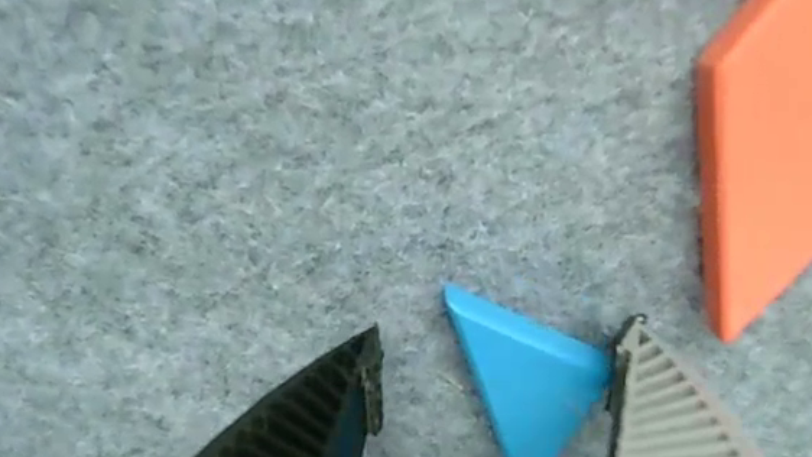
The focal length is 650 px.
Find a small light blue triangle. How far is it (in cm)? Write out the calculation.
Pixel: (528, 373)
Edge pixels: (480, 391), (593, 345)
Size in the image = √((593 - 480)² + (391 - 345)²) = 122 px
True size ≈ 2.2 cm
Distance from the camera = focal length · true size / size in the image = 650 · 2.2 / 122 = 11.7 cm
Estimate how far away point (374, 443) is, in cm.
13.6
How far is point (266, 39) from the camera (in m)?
0.10
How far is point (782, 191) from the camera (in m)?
0.10
